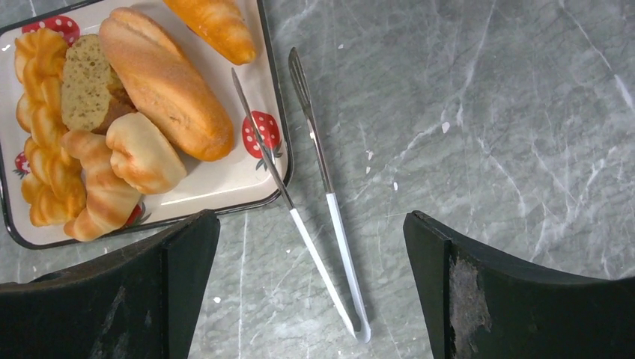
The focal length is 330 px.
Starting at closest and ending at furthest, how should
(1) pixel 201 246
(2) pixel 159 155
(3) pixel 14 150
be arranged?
(1) pixel 201 246 < (2) pixel 159 155 < (3) pixel 14 150

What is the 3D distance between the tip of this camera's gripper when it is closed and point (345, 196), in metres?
0.185

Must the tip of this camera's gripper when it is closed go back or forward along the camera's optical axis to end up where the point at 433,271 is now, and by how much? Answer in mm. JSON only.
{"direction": "back", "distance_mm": 40}

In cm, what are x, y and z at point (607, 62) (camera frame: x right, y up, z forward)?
(26.2, 10.6, 29.6)

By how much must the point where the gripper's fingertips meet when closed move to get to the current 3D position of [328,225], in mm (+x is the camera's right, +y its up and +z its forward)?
(11, -30, 186)

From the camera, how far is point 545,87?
0.997 feet

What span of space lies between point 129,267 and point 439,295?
3.61 inches

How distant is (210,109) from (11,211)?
28.9cm

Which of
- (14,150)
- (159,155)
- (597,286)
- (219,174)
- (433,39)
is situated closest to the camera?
(597,286)

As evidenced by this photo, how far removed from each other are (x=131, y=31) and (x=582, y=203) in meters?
0.461

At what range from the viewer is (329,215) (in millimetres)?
335

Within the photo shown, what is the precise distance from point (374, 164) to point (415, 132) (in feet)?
0.170

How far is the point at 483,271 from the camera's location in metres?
0.075

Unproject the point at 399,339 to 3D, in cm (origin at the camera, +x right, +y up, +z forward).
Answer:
(7.6, -16.1, 32.2)

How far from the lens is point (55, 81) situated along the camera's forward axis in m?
0.355

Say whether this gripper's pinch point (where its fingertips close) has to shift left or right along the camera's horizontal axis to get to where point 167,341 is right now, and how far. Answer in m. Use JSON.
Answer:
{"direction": "left", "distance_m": 0.043}

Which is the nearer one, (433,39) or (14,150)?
(433,39)

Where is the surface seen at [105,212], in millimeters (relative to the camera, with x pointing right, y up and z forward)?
(-220, -35, 326)

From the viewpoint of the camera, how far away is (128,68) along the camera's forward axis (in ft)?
1.022

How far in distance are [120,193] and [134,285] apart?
0.953 ft

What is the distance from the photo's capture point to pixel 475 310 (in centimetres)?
7.9

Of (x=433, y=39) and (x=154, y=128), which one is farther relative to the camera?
(x=433, y=39)

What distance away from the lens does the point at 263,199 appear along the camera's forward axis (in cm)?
32.9

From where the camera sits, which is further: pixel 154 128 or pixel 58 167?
pixel 58 167

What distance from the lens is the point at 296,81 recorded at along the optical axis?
337 mm

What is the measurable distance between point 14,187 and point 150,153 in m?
0.235

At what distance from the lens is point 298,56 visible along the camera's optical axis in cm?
33.7
